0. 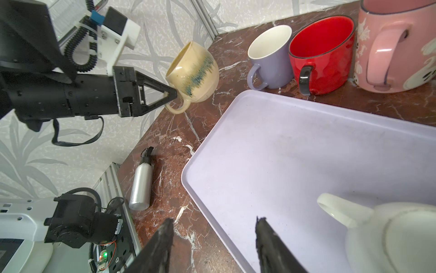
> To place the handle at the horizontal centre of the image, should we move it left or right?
Left
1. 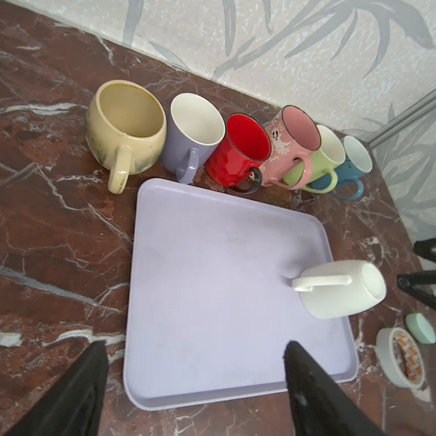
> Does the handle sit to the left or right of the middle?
Left
